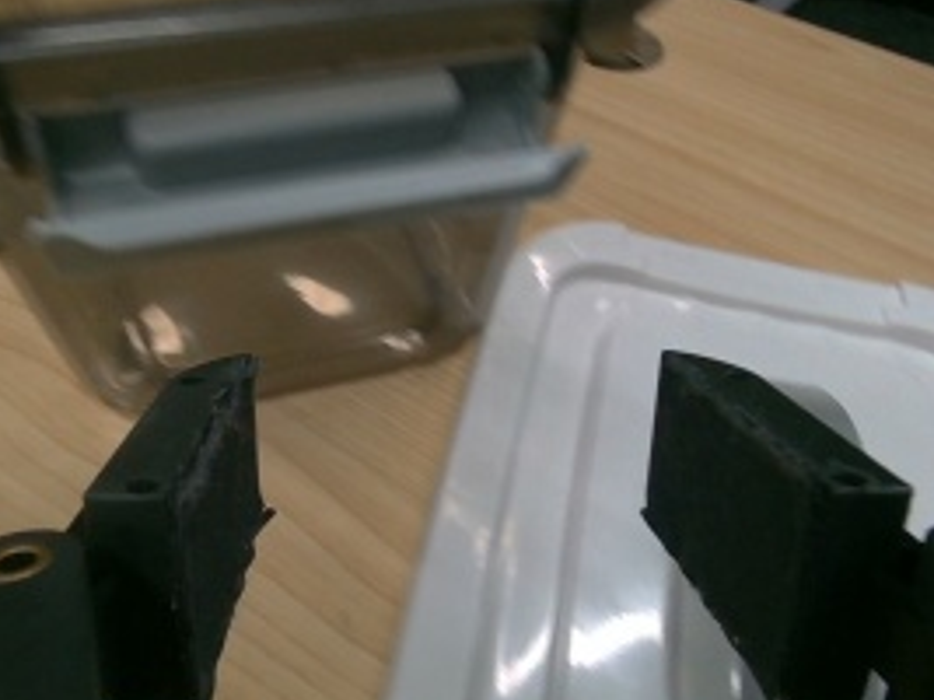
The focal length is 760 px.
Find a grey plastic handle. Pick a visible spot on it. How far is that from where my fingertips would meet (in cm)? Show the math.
Where the fingertips would meet: pixel (450, 398), depth ≈ 11.2 cm
Grey plastic handle: pixel (477, 180), depth ≈ 15.2 cm
Forward = object depth - fingertip depth = 15.2 - 11.2 = 4.0 cm
Right of the fingertips ≈ 0.9 cm
Down from the fingertips ≈ -4.1 cm
Distance = √(forward² + right² + down²) = √(4.0² + 0.9² + (-4.1)²) = 5.8 cm
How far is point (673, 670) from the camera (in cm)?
18.5
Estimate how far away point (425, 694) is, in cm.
17.9
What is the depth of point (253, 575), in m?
0.20
